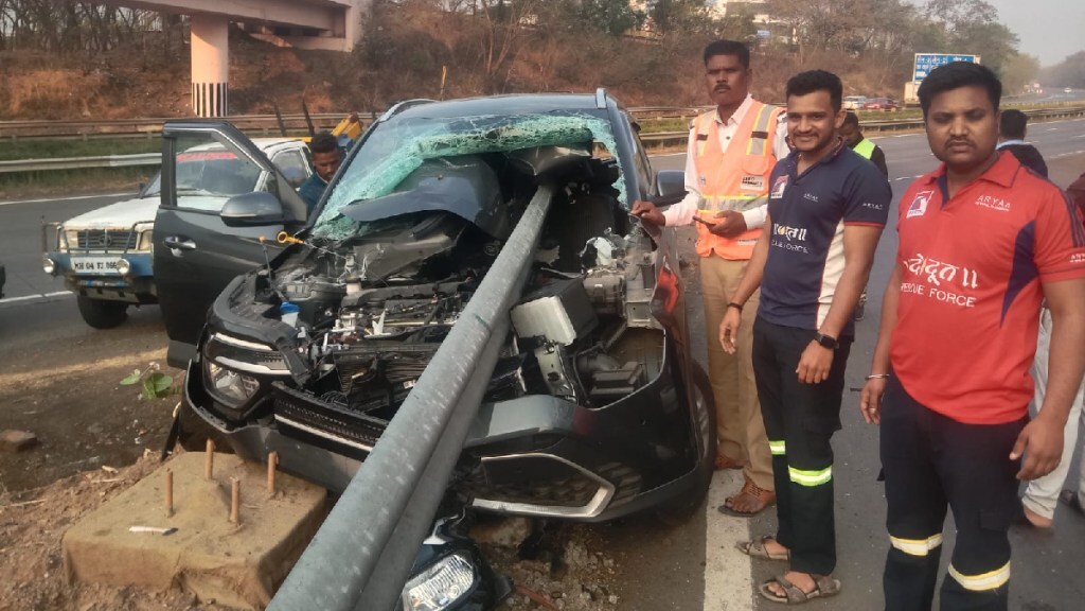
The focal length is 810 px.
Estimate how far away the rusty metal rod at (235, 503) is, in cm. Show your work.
Endpoints: (235, 477), (235, 524)
Physical span ≈ 16.6 cm
Apparent span = 524 - 477 = 47 px
Depth = focal length · physical span / apparent span = 810 · 16.6 / 47 = 286.1 cm
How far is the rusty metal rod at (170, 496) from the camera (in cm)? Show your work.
Endpoints: (169, 469), (169, 517)
Physical span ≈ 17.2 cm
Apparent span = 517 - 469 = 48 px
Depth = focal length · physical span / apparent span = 810 · 17.2 / 48 = 290.2 cm
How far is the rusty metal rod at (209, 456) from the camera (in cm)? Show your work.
Endpoints: (210, 439), (207, 479)
Physical span ≈ 15.6 cm
Apparent span = √((210 - 207)² + (479 - 439)²) = 40 px
Depth = focal length · physical span / apparent span = 810 · 15.6 / 40 = 315.9 cm
